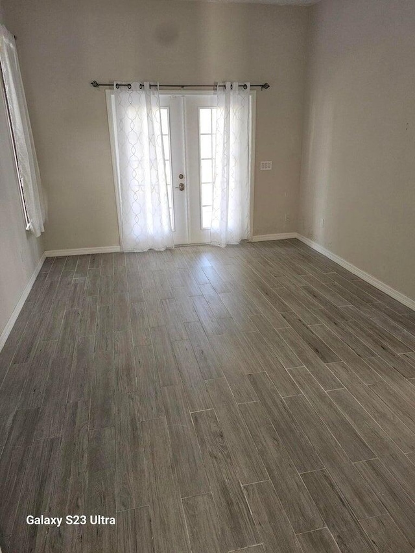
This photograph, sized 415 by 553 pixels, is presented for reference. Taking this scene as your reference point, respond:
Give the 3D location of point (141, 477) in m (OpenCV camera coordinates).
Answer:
(-0.33, 1.01, 1.91)

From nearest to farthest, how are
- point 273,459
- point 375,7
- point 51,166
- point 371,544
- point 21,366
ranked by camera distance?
point 371,544 → point 273,459 → point 21,366 → point 375,7 → point 51,166

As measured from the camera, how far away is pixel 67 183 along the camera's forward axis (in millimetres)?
5047

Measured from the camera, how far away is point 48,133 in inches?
190

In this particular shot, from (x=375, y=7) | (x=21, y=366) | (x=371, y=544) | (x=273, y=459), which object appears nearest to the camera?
(x=371, y=544)

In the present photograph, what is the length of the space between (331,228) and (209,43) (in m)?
2.86

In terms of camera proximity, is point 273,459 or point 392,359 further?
point 392,359

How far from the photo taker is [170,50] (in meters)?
4.80

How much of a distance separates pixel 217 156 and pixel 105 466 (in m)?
4.26

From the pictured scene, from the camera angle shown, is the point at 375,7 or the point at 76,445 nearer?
the point at 76,445

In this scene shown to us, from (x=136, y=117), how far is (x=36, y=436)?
4032 mm

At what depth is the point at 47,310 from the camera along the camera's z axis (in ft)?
12.2

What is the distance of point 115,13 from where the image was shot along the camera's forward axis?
4.54 m

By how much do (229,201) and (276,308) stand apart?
2.30 m

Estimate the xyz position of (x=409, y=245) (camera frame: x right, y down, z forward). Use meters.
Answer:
(1.94, -0.30, 3.65)

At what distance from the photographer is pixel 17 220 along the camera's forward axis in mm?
3973

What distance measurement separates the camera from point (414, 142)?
347 centimetres

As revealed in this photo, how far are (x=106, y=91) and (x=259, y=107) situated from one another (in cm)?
206

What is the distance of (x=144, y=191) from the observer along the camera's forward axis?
17.0ft

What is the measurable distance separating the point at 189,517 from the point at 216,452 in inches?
15.1

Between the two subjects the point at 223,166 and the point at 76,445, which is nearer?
the point at 76,445

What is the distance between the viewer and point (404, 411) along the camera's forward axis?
7.64 feet

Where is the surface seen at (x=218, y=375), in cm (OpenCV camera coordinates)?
(8, 70, 271)
